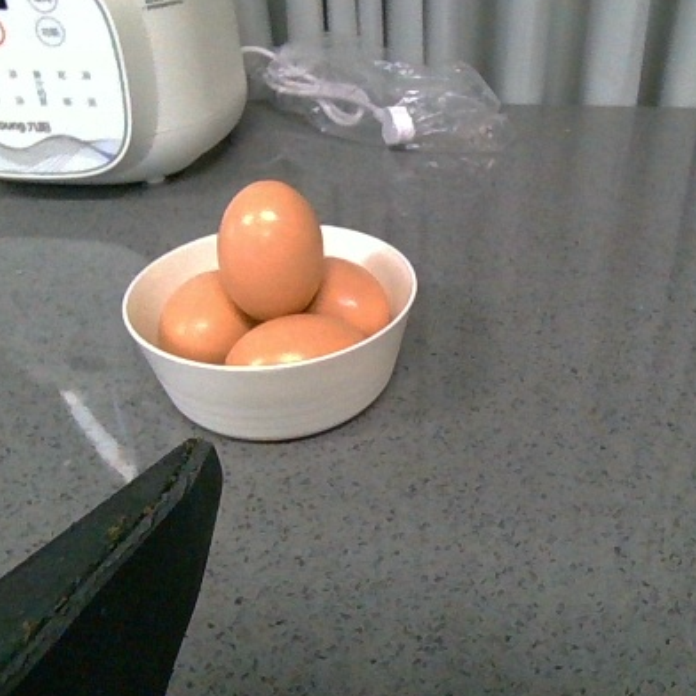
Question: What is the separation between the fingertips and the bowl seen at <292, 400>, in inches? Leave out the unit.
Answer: 6.7

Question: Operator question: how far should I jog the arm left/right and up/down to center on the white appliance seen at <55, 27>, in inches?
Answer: left 9.2, up 0.1

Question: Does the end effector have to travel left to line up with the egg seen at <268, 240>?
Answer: yes

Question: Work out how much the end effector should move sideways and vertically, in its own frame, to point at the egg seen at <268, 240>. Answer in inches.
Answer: left 2.9, down 1.8

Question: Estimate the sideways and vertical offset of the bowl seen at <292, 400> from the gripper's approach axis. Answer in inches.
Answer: left 2.4, down 3.6

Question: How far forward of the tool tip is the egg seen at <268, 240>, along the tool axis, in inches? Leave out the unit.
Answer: 6.8

